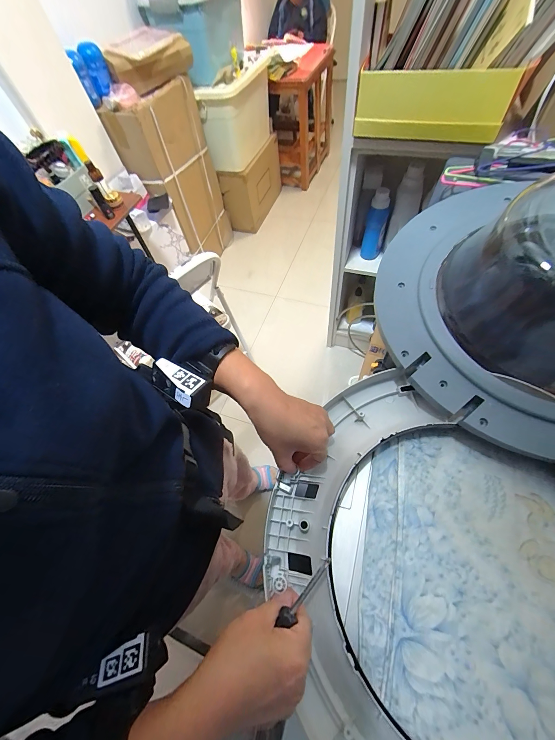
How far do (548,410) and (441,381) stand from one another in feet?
0.386

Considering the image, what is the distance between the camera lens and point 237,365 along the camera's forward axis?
12.35 inches

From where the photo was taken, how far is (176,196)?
1.327 m

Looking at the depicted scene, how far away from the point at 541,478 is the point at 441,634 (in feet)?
0.727

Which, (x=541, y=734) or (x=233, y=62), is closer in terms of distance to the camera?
(x=541, y=734)

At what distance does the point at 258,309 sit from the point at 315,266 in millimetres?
444

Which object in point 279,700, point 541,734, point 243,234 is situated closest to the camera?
point 279,700

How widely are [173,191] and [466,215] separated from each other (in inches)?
50.97

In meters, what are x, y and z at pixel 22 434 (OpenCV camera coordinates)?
(-0.118, 0.030, 0.132)

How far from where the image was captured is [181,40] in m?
1.104

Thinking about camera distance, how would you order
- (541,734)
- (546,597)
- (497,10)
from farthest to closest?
(497,10), (546,597), (541,734)

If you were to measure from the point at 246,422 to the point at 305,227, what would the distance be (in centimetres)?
123.4

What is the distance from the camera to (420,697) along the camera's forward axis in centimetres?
27.7

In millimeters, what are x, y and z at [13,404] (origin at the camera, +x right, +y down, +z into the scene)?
(-127, 16, 136)

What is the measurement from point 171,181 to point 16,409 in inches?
59.04

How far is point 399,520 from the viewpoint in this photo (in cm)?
35.0

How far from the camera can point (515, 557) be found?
0.325 meters

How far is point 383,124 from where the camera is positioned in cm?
62.4

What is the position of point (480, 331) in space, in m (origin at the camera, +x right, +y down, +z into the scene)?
(0.272, -0.052, 0.383)

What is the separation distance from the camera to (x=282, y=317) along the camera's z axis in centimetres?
165.3

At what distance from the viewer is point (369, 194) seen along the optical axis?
912 mm

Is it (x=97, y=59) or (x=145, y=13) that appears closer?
(x=97, y=59)

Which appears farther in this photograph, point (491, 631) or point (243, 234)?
point (243, 234)
